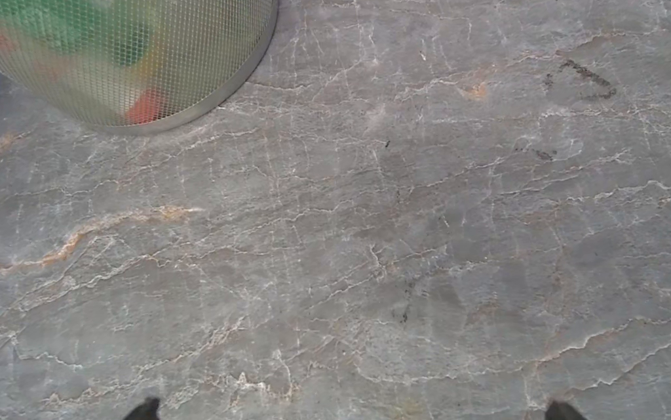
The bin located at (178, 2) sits 26.0 cm from the camera.
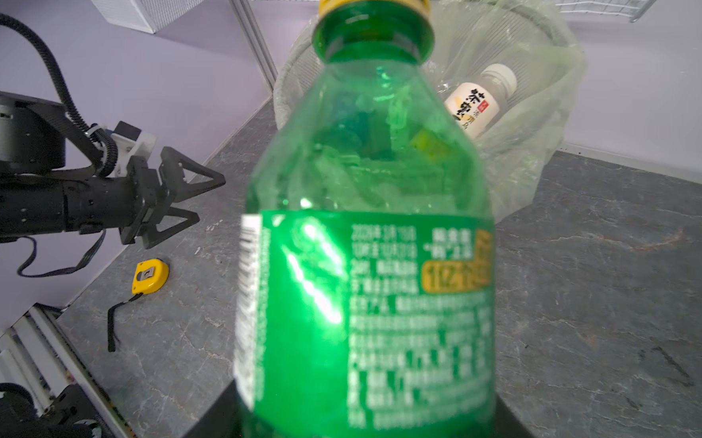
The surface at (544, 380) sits 33.6 cm from the camera.
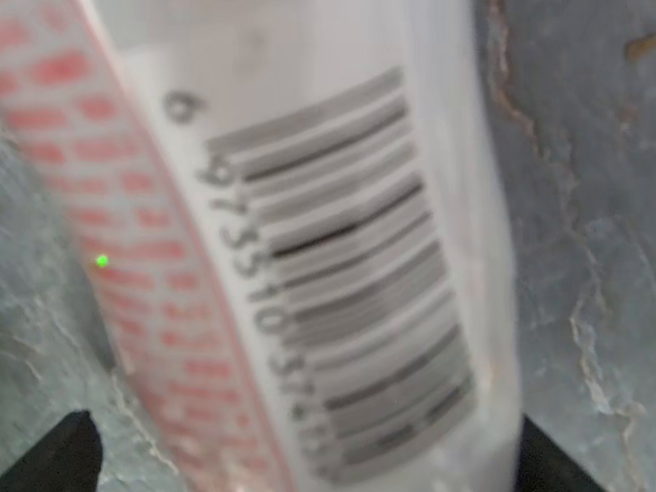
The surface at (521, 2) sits 8.5 cm from the camera.
